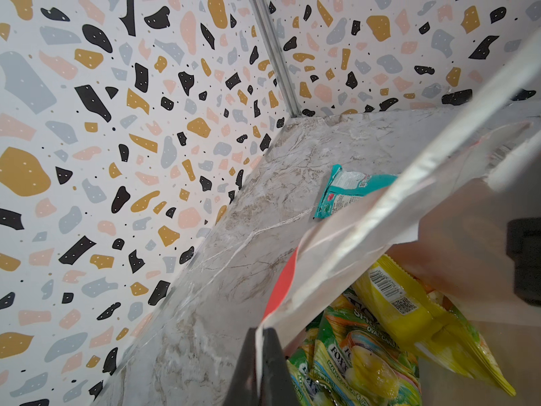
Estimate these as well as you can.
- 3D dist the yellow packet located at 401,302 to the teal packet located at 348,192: 267 mm.
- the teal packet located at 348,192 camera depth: 453 mm.
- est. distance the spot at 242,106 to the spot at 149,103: 251 mm.
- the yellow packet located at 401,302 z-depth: 210 mm.
